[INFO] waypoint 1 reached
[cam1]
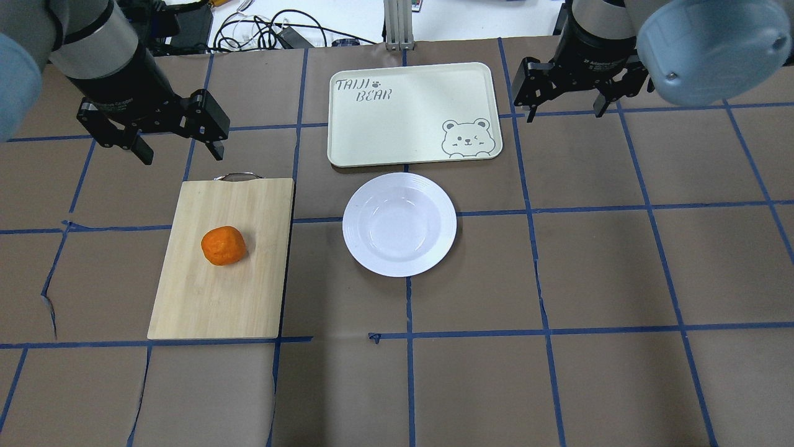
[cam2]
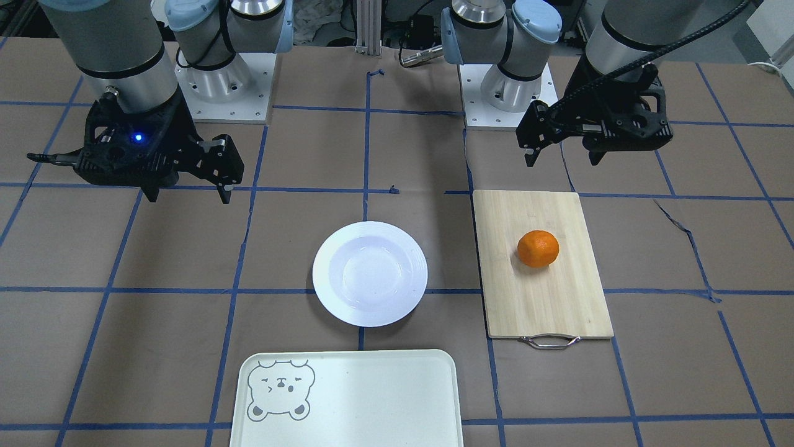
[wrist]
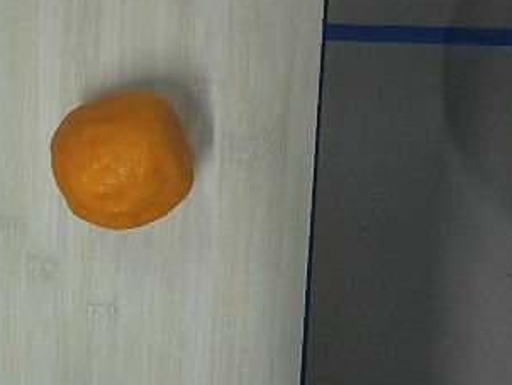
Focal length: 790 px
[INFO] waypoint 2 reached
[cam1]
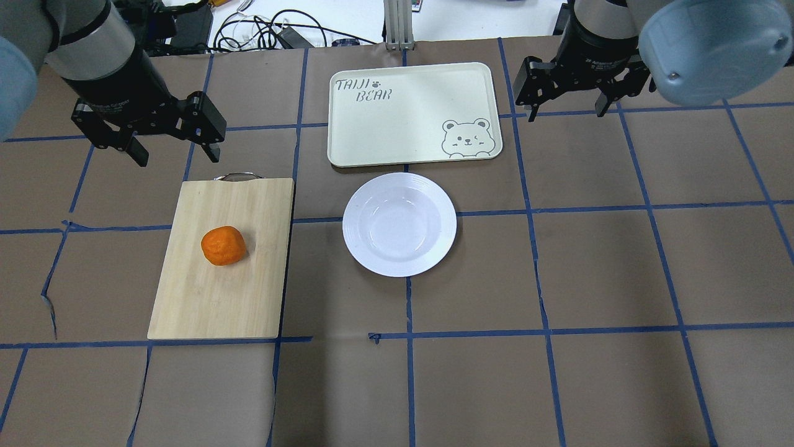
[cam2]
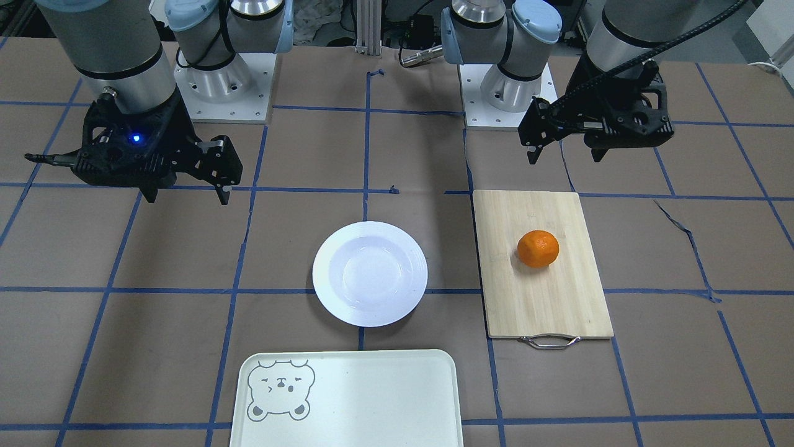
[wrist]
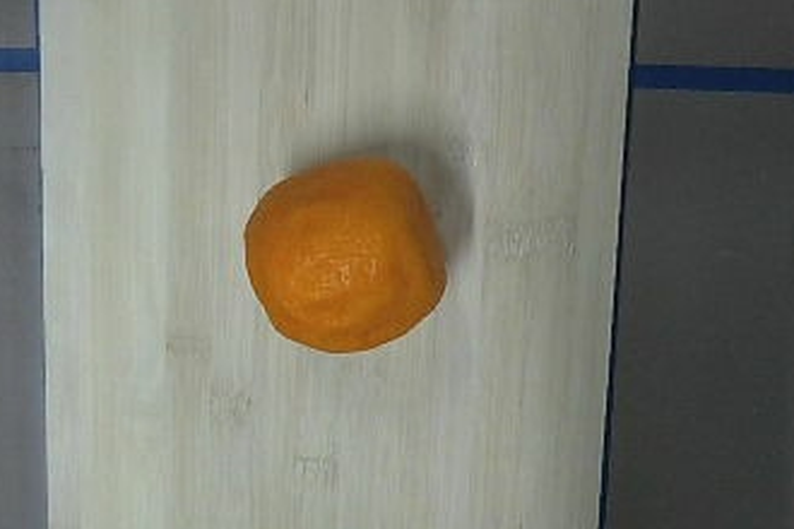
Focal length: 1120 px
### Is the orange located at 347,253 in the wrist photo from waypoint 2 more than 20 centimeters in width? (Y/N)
N

